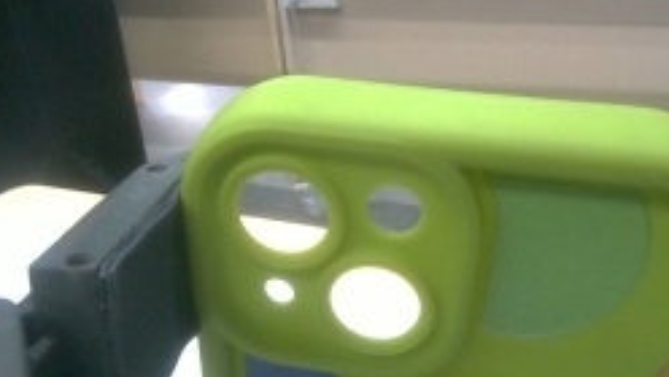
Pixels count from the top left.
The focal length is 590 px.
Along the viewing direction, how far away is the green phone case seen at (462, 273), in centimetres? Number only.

7.8

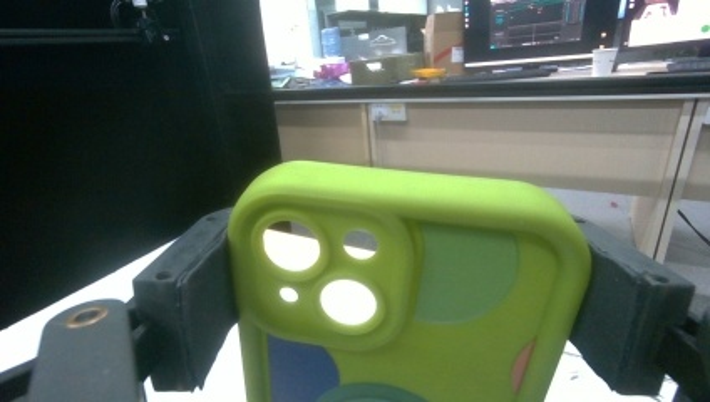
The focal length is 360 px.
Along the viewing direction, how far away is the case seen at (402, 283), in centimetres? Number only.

7.9

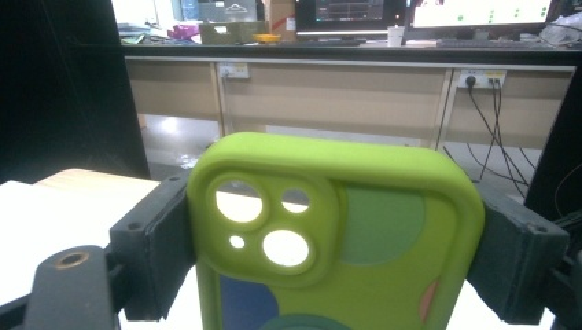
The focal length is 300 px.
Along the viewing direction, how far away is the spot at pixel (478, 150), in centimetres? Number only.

162.7

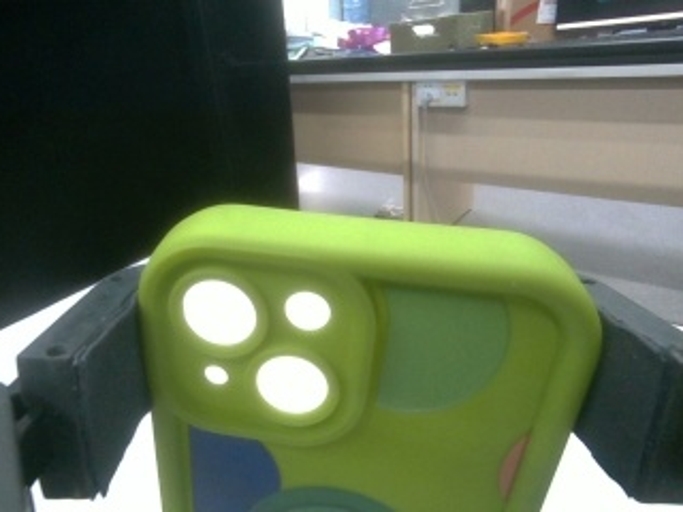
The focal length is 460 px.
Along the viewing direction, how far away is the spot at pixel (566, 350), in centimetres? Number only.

7.9

